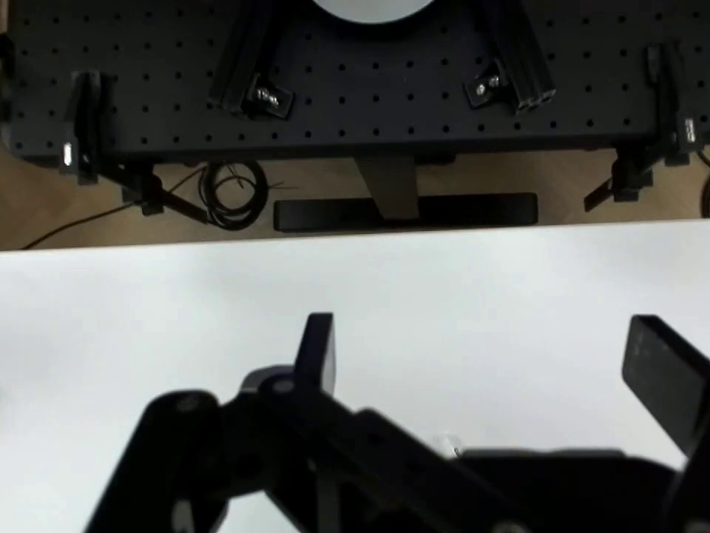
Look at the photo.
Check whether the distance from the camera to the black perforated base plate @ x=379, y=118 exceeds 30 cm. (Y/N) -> Y
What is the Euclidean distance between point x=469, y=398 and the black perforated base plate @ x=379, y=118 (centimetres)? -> 26.7 cm
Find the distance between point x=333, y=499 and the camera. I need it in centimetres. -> 9.8 cm
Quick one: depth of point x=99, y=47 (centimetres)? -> 51.6 cm
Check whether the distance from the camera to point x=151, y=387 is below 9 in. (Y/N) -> N
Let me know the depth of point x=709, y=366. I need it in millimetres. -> 123 mm
